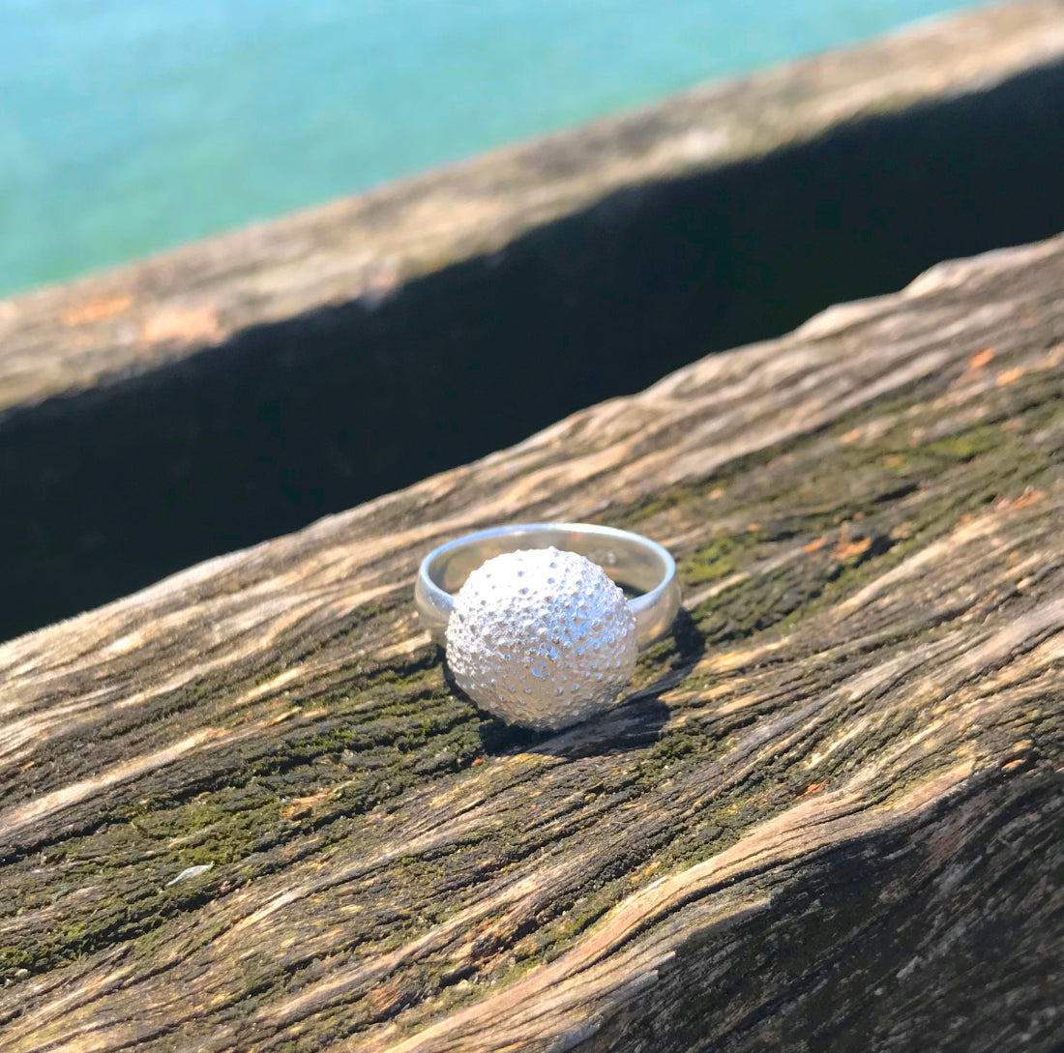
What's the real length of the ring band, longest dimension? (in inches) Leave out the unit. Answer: 0.8
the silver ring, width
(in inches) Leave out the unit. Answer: 0.7
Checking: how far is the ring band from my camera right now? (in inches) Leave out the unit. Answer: 5.4
